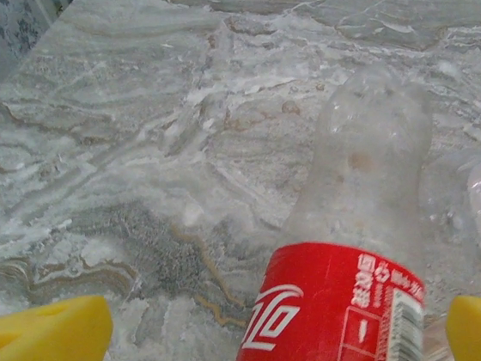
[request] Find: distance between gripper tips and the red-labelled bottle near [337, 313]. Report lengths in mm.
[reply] 18
